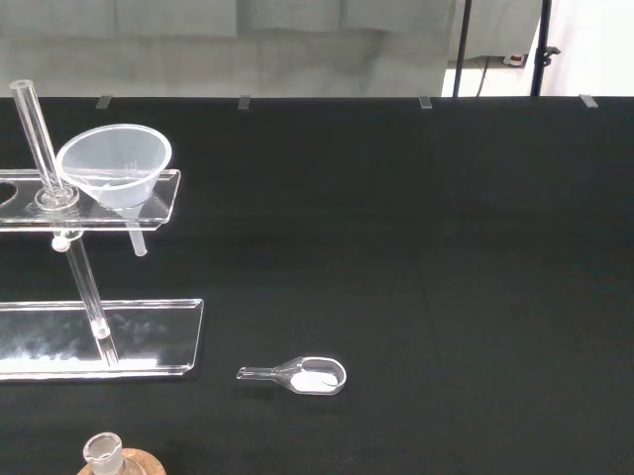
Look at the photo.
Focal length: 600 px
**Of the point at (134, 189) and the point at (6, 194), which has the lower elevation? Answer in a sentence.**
It's the point at (6, 194).

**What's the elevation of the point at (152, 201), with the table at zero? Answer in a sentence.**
It's 18.6 cm up.

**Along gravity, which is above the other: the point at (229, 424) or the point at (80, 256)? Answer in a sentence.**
It's the point at (80, 256).

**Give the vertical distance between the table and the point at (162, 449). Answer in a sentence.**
It's 0.0 cm up.

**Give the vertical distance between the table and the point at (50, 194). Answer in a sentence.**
It's 18.7 cm up.

